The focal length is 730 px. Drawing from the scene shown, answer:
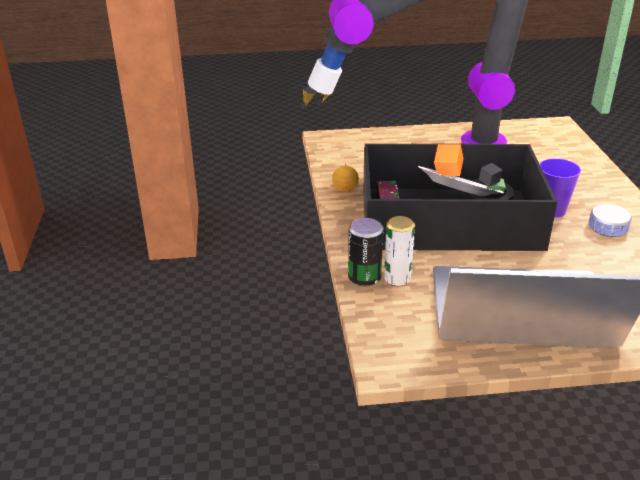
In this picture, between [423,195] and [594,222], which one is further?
[423,195]

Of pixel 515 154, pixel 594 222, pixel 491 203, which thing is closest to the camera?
pixel 491 203

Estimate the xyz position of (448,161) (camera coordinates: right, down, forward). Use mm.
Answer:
(281, -172, 1606)

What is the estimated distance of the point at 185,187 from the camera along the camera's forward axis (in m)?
2.695

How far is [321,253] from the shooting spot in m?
2.886

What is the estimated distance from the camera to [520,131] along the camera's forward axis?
2.017 metres

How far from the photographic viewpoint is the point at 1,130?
269.1 centimetres

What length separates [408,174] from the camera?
5.678 feet

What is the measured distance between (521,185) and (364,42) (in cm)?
334.2

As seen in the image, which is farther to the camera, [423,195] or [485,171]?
[423,195]

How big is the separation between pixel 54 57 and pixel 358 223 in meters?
3.897

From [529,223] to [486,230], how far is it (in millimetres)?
87

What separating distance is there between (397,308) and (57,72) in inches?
149.76

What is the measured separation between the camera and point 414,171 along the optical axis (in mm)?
1726

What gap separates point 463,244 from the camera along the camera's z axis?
153.3 cm

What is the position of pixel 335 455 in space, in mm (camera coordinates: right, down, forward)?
(43, 604, 2060)

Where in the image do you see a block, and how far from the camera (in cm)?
(448,160), 160.7 cm

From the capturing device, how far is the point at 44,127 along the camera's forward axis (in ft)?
12.726
